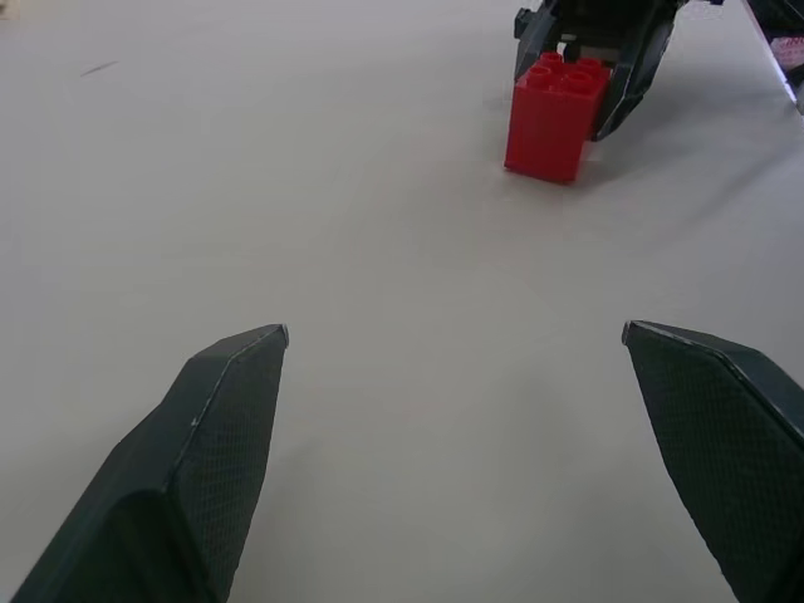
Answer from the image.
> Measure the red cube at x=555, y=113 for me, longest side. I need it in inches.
1.9 inches.
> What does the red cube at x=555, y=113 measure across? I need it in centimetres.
3.3 centimetres.
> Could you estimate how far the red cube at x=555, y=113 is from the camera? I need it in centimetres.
19.7 centimetres.
